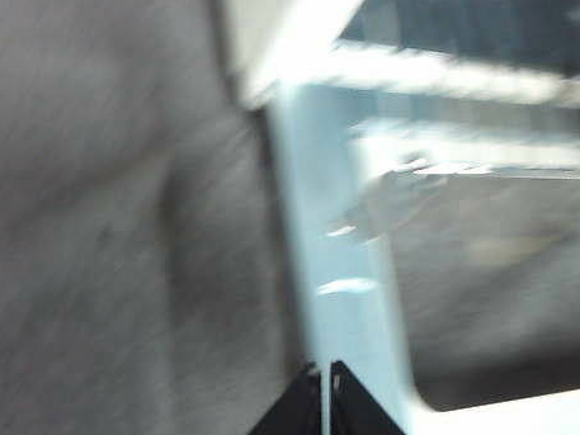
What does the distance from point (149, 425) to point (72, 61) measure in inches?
5.50

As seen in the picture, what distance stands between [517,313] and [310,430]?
0.664ft

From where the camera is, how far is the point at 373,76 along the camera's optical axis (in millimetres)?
242

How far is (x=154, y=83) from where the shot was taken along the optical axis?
240mm

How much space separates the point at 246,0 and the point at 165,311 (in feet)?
0.370

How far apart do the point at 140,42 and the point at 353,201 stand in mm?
114

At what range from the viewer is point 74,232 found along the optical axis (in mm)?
209

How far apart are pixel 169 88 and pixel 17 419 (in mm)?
134

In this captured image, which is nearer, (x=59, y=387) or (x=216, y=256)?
(x=59, y=387)

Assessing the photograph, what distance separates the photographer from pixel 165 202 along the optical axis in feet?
0.735

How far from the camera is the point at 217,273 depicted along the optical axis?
22.2 cm

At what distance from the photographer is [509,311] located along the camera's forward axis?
10.30 inches

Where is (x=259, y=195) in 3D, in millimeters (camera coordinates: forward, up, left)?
(239, 9, 12)

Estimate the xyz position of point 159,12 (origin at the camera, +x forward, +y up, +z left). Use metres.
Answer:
(0.253, 0.087, 0.055)

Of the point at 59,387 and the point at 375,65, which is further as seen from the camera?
the point at 375,65

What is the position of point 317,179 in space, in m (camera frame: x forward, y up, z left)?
(0.203, 0.013, -0.010)

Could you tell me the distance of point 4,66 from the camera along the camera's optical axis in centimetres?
22.2

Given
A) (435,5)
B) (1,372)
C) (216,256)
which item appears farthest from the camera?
(435,5)

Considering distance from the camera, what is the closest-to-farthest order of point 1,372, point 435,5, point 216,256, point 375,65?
point 1,372 < point 216,256 < point 375,65 < point 435,5

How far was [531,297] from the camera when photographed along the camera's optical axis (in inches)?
10.58

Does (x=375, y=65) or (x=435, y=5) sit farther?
(x=435, y=5)

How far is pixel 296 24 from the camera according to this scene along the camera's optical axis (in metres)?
0.182

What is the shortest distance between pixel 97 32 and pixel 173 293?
11.0cm
